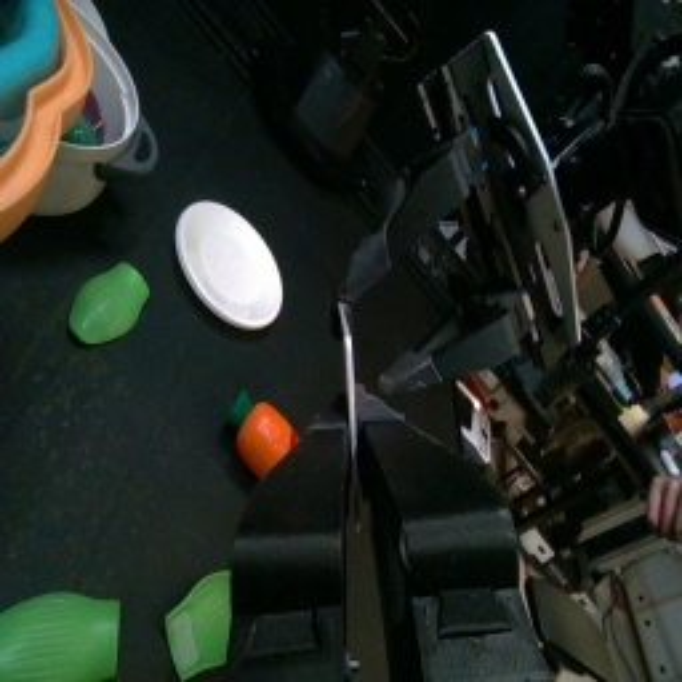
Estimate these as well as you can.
1. Compute the depth of the surface at (478, 566) in camera coordinates. Use a full sentence.
Seen from the camera, the surface at (478, 566) lies at a depth of 71 mm.
2. what is distance between the surface at (270, 560) and the surface at (472, 598)
Use a full sentence.
Between the surface at (270, 560) and the surface at (472, 598), the distance is 35 mm.
3. Estimate how far from the lens the surface at (472, 598) is. Use a full sentence.
From the lens, the surface at (472, 598) is about 71 mm away.
4. How far are the surface at (286, 571) and the surface at (307, 568) from each other? Use a full sentence.
The distance separating the surface at (286, 571) and the surface at (307, 568) is roughly 4 mm.
5. what depth is the surface at (494, 592) at
Use a full sentence.
The surface at (494, 592) appears at a camera distance of 71 mm.
